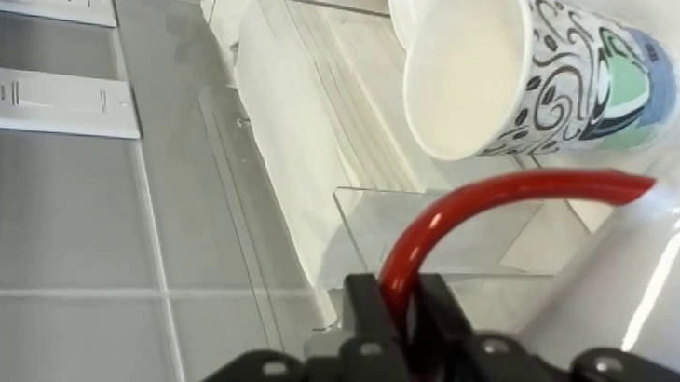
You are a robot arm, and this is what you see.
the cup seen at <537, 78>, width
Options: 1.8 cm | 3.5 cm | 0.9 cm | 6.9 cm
6.9 cm
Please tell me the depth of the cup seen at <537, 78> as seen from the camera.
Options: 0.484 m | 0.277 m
0.277 m
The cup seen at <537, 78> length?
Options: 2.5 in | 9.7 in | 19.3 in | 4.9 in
4.9 in
